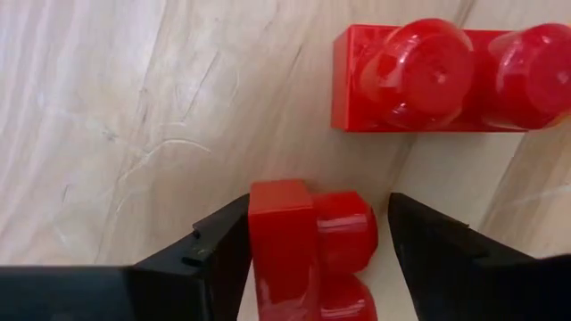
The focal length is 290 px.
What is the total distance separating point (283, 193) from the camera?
0.287ft

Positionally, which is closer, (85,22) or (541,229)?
(85,22)

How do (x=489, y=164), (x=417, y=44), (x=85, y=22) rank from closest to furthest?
(x=417, y=44), (x=85, y=22), (x=489, y=164)

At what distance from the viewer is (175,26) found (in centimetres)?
9.1

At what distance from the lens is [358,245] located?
0.275ft

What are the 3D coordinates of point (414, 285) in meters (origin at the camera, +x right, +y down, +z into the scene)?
(0.039, 0.037, 0.087)

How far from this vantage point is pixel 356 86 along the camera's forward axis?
82mm

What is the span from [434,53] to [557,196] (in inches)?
3.96

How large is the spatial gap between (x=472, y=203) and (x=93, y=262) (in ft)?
0.478

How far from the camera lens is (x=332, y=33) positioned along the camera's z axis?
3.79 inches

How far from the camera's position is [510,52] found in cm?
6.9

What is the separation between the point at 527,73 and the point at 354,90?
40mm

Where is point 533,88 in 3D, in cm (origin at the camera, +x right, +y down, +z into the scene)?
(5.8, -1.8, 6.8)

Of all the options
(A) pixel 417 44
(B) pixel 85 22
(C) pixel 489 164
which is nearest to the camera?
(A) pixel 417 44

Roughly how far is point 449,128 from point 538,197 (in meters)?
0.066

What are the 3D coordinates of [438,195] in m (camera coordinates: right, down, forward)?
(0.059, 0.013, 0.112)

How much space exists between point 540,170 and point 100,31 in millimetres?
167

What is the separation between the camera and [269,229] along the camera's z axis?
0.246ft

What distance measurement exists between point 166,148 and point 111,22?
4.2 cm

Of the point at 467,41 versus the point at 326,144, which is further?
the point at 326,144

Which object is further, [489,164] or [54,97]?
[489,164]

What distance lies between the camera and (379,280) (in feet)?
0.383

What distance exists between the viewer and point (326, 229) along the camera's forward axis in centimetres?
8.2
